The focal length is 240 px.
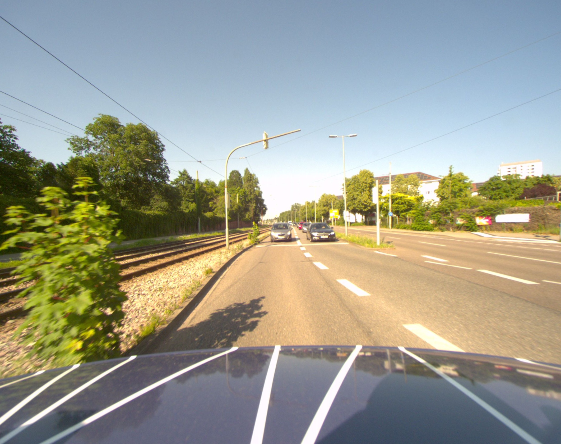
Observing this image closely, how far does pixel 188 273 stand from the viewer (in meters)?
7.96

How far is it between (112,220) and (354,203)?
5749 centimetres

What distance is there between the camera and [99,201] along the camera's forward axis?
19.0 metres

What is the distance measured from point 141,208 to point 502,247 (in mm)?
34040

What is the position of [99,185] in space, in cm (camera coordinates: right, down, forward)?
(-1480, -296, 1946)

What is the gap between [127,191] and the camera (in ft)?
104

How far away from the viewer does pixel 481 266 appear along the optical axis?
8076 millimetres

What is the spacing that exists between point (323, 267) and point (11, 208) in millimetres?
16864

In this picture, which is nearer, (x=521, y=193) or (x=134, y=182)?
(x=134, y=182)

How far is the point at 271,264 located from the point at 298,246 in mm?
7674

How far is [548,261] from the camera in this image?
9.05m

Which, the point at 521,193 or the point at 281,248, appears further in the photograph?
the point at 521,193

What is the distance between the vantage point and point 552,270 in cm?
728

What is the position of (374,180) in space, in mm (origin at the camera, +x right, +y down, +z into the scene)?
(29412, -13137, 76561)

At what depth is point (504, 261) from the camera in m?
9.01

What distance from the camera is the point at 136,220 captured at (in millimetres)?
23765

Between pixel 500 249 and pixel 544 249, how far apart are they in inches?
76.1

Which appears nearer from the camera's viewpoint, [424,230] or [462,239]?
[462,239]

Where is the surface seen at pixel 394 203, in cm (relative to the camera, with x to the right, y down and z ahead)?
(1828, -295, 3920)

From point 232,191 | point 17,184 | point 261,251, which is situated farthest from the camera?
point 232,191

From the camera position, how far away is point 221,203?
63532 mm

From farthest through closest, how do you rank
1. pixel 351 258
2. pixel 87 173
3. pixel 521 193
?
1. pixel 521 193
2. pixel 87 173
3. pixel 351 258

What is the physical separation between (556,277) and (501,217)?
21.0 m
